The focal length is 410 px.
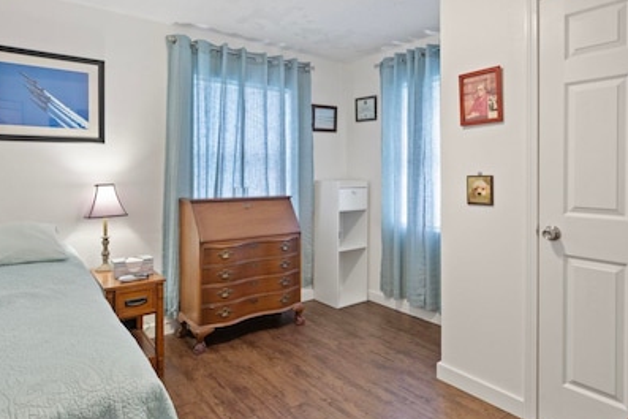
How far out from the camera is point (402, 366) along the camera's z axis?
270 cm

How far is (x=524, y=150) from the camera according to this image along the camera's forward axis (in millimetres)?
1998

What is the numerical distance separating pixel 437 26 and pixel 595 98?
1.62 m

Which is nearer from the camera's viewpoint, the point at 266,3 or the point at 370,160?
the point at 266,3

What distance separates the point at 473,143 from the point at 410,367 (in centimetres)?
146

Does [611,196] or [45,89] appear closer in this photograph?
[611,196]

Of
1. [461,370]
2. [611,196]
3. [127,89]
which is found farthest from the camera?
[127,89]

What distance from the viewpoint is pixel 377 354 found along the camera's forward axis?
2865 millimetres

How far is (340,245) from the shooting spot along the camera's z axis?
383 centimetres

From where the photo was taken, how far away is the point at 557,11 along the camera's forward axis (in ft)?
5.95

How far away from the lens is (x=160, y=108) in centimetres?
303

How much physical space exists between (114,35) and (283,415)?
105 inches

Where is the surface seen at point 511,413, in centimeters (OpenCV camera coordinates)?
(100, 102, 216)

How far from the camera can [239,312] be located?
3.09 meters

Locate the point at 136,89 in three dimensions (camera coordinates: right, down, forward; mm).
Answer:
(-1299, -892, 2918)

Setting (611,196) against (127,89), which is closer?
(611,196)

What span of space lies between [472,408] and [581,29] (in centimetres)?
194

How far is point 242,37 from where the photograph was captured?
327 centimetres

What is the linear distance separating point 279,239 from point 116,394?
88.6 inches

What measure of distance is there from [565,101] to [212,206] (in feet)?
7.65

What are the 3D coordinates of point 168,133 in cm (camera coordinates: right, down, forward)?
(-110, -59, 305)

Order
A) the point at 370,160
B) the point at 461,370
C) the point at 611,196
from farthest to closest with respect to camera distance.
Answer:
1. the point at 370,160
2. the point at 461,370
3. the point at 611,196

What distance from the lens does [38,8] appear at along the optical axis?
2.51 meters
